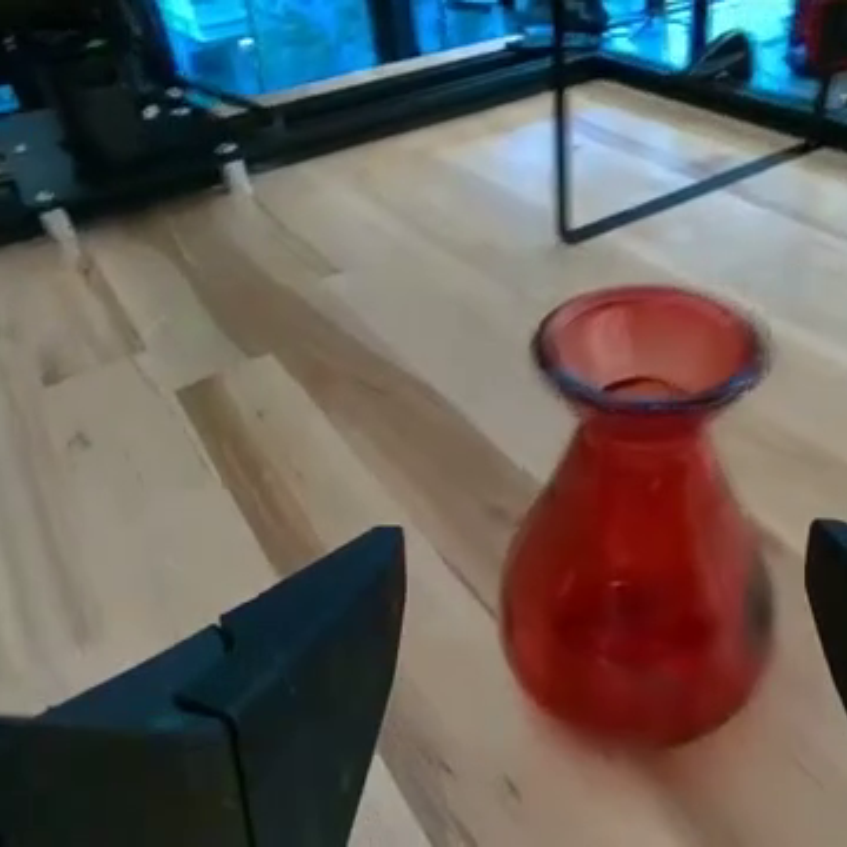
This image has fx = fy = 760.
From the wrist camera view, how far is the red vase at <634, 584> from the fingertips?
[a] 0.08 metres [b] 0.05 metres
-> b
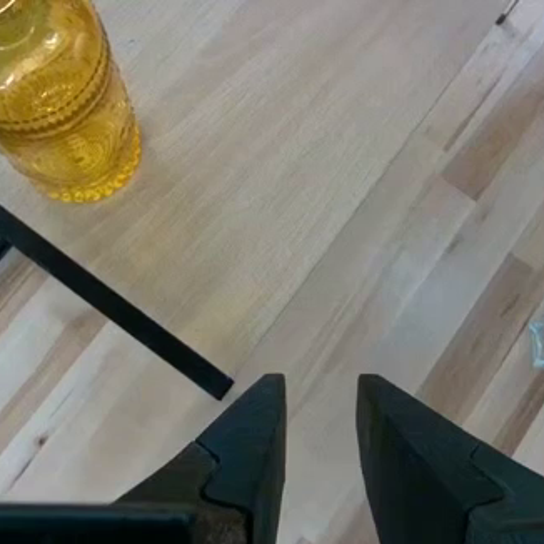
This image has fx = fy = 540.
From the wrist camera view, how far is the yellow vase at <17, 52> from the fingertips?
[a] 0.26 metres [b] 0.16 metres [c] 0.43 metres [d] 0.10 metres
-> b
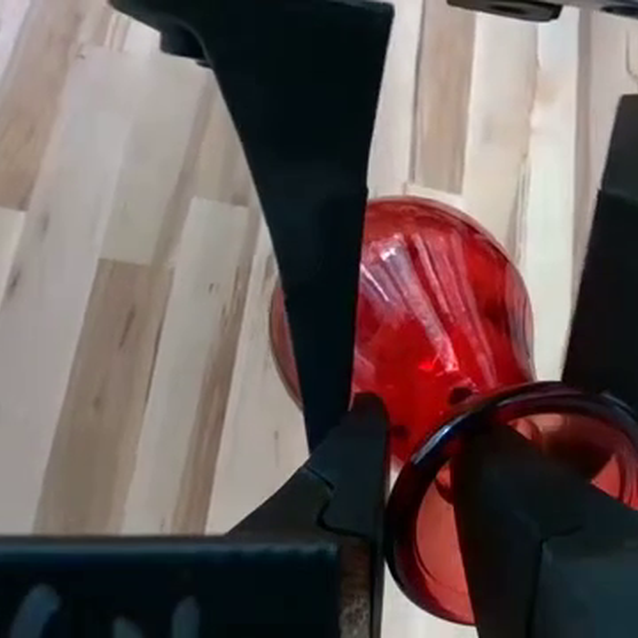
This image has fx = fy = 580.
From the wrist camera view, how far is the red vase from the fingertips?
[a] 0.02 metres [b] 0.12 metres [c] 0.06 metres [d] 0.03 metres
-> a
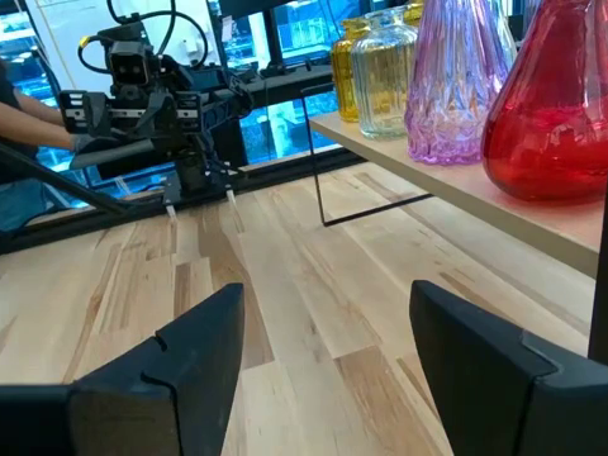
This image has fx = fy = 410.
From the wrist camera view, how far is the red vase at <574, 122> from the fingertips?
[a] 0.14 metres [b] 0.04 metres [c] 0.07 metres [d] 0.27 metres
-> a
